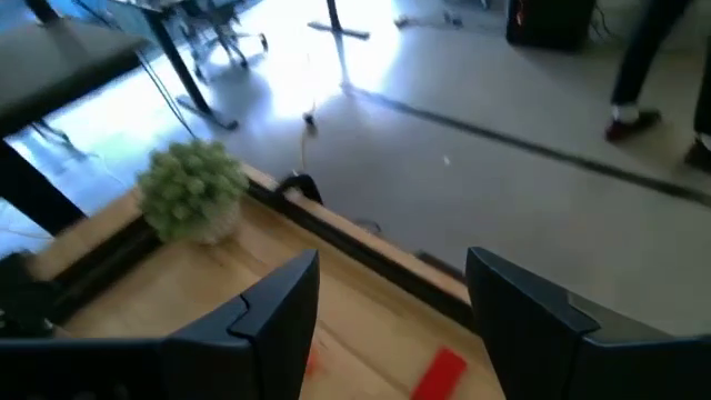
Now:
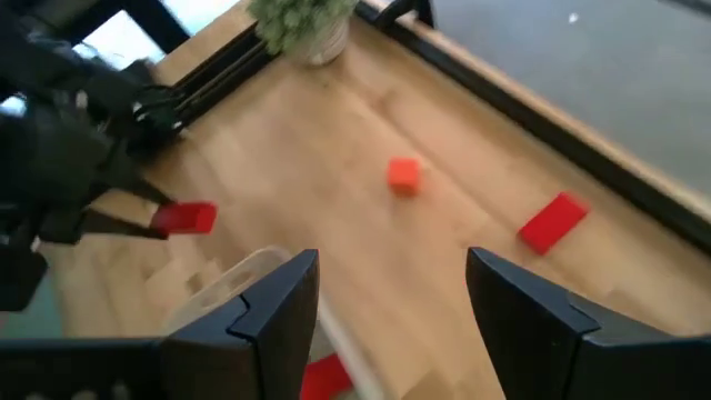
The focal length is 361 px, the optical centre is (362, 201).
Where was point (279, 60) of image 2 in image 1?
[171, 244]
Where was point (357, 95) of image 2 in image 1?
[250, 269]
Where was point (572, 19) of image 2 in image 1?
[447, 161]
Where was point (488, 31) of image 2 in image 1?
[381, 178]
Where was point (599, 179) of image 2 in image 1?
[471, 328]
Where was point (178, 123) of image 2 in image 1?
[49, 325]
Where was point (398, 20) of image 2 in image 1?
[287, 198]
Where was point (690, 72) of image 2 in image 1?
[540, 199]
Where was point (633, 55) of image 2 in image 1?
[497, 189]
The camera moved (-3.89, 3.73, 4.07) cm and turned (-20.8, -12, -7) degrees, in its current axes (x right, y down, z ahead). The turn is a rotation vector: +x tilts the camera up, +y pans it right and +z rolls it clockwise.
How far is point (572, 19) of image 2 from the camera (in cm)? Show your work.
Same point in image 1: (447, 161)
Lens distortion: small
With the camera's turn undone = (447, 161) rotated by (20.8, 12, 7) degrees = (563, 25)
Disparity in x = 563 - 572 = -9 px, too small to triangulate
Depth by eye ≈ 151.2 cm
